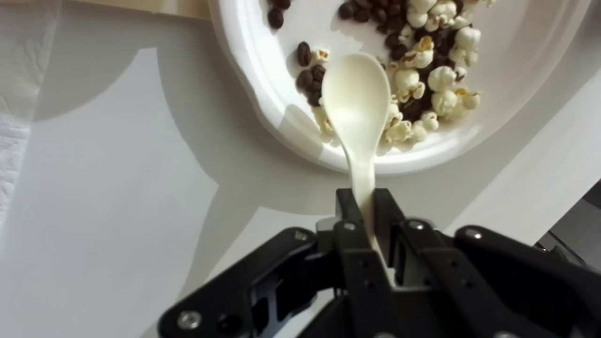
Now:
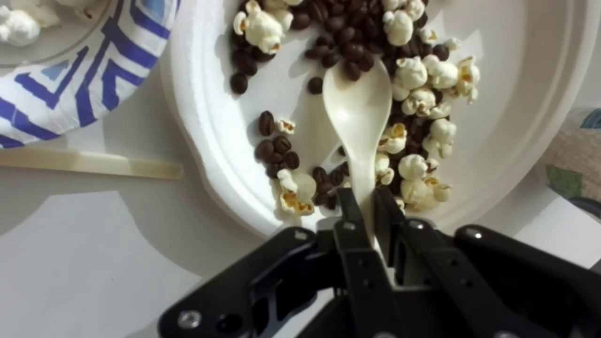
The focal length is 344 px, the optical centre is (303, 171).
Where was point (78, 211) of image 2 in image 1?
[164, 70]
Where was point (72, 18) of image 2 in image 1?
out of view
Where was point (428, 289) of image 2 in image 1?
on the gripper
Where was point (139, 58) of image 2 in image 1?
out of view
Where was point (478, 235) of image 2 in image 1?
on the gripper
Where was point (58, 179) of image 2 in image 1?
[144, 33]
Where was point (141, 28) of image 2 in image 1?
out of view
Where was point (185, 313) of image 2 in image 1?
on the gripper
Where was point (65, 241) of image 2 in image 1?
[154, 103]
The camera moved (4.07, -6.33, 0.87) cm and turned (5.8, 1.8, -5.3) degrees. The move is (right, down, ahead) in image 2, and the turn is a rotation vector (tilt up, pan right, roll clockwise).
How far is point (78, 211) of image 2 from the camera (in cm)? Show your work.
Same point in image 1: (164, 70)
Lens distortion: small
Without the rotation = (164, 70) rotated by (-5.8, -1.8, 5.3) degrees = (163, 93)
Disparity in y = 93 - 211 = -118 px
Pixels from centre = 93 - 171 = -78 px
Depth = (focal length * move down - pixels from centre * move ahead) / disparity = (344 * (-6.33) - (-78) * 0.87) / (-118) = (-2177.52 - (-67.86)) / (-118) = -2109.66 / (-118) = 17.9 cm
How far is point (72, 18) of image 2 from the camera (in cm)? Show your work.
Same point in image 1: out of view, so can't triangulate
Depth by eye ~ 13.7 cm
